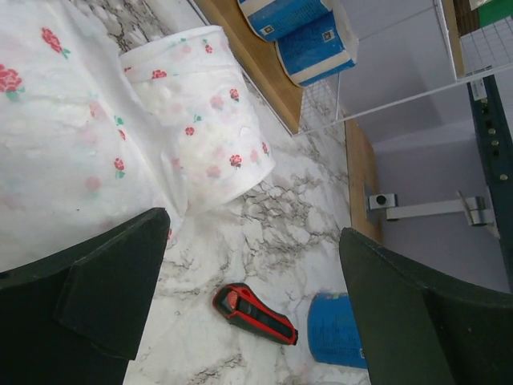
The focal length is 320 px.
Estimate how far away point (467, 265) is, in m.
0.755
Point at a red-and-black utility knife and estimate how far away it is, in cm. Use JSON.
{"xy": [236, 301], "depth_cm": 31.9}
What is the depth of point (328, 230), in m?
0.597
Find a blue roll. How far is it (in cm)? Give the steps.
Position in the image: (333, 337)
Edge pixels: (322, 293), (339, 364)
Span in pixels = √((339 − 322)² + (364 − 293)²) = 73 px
True span ≈ 10.2 cm
Depth = focal length × true span / span in pixels = 320 × 10.2 / 73 = 44.7 cm
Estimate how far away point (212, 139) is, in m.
0.214
